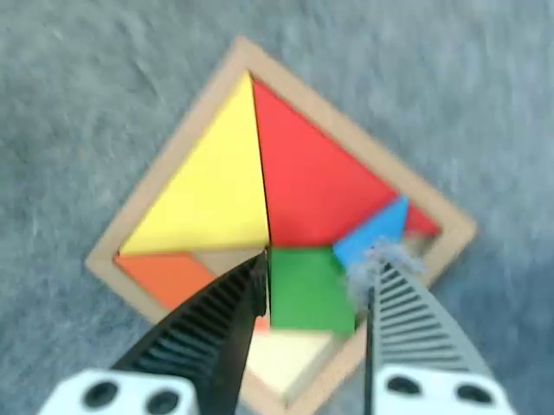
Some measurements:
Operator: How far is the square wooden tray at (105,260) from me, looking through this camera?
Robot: 0.179 metres.
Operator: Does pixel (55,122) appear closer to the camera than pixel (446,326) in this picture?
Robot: No.
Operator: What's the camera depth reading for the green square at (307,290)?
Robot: 0.167 metres.
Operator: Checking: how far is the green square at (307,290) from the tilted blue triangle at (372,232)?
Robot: 0.038 metres.
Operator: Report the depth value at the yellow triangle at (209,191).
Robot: 0.169 metres.
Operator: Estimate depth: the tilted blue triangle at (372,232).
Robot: 0.154 metres.
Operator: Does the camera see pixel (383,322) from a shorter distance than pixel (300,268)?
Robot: Yes.
